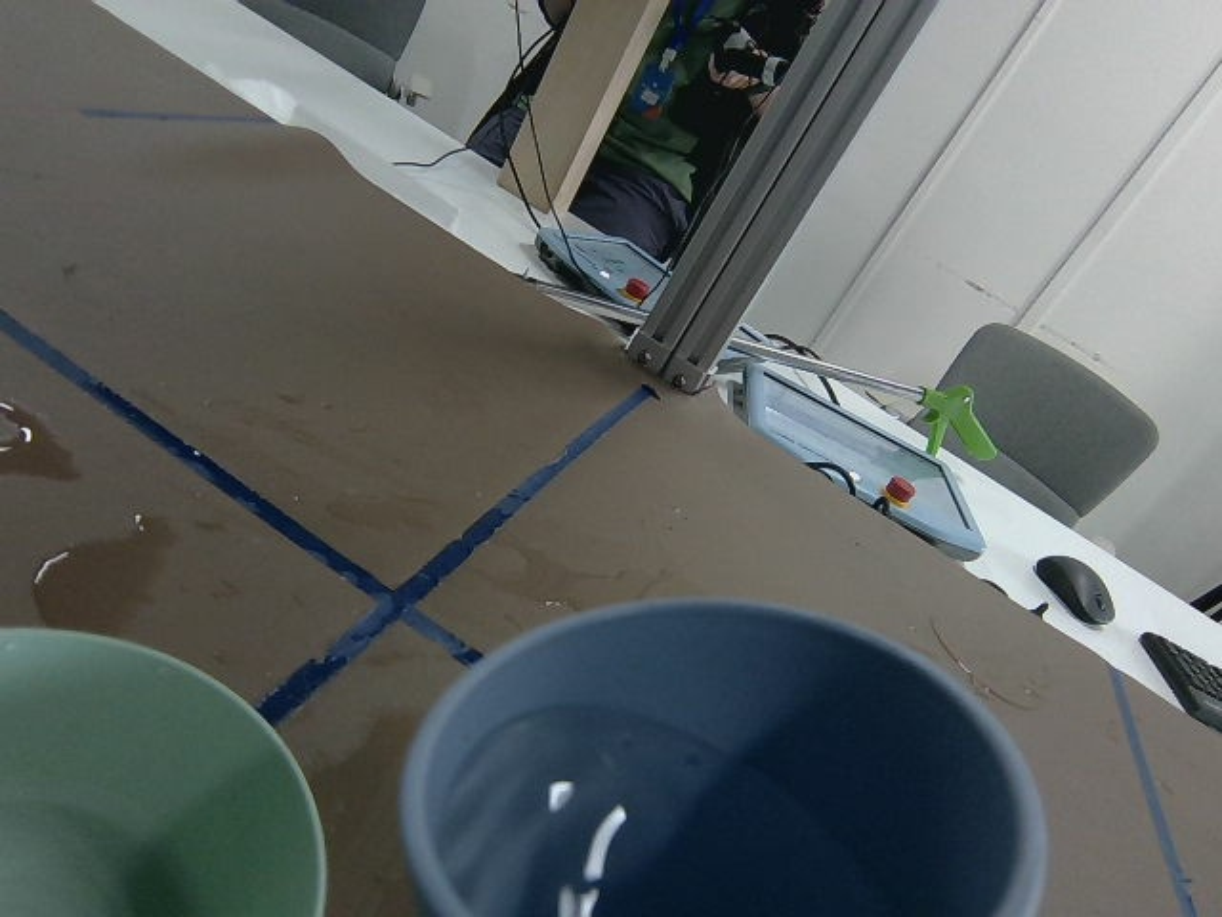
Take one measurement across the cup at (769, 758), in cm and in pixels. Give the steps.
Real size ≈ 9.0 cm
Opposite edges: (409, 758), (1020, 758)
Size in the image = 1020 - 409 = 611 px
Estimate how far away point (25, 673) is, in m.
0.211
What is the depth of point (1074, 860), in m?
0.428
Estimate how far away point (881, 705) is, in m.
0.144
